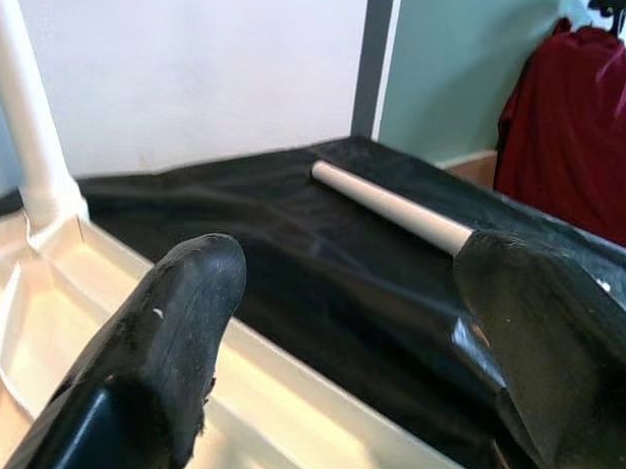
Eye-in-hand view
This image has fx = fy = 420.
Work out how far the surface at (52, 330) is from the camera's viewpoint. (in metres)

0.287 metres

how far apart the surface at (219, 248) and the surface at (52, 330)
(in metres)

0.261 metres

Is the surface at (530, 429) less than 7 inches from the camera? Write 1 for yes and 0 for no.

1

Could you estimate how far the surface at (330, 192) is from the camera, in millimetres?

593 millimetres

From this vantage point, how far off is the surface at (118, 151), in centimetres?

51.1 centimetres

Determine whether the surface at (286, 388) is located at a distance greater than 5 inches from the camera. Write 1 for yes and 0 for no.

1

